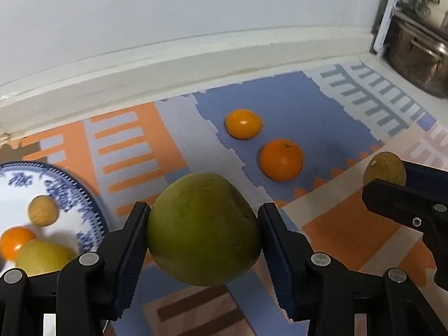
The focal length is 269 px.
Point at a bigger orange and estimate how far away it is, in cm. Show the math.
Location: (280, 159)
Opposite edges: (278, 181), (284, 138)
Apparent size = √((284 - 278)² + (181 - 138)²) = 43 px
Actual size ≈ 3.9 cm
Depth = focal length · actual size / apparent size = 269 · 3.9 / 43 = 24.4 cm
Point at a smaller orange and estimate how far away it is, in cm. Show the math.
Location: (242, 124)
Opposite edges: (225, 124), (263, 124)
Apparent size = 263 - 225 = 38 px
Actual size ≈ 4.0 cm
Depth = focal length · actual size / apparent size = 269 · 4.0 / 38 = 28.3 cm
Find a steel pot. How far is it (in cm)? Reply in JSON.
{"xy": [421, 61], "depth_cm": 39.3}
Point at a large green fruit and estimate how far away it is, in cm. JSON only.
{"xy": [202, 239], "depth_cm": 8.9}
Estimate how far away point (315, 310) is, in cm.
6.2
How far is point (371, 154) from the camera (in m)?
0.28
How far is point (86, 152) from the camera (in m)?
0.26
